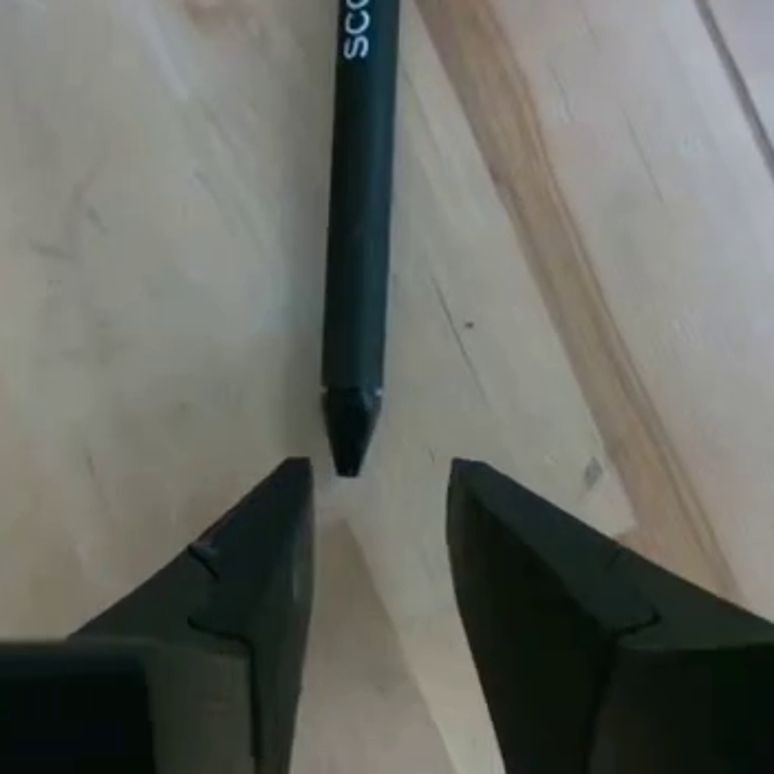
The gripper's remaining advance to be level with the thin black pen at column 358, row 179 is 0.7 in.
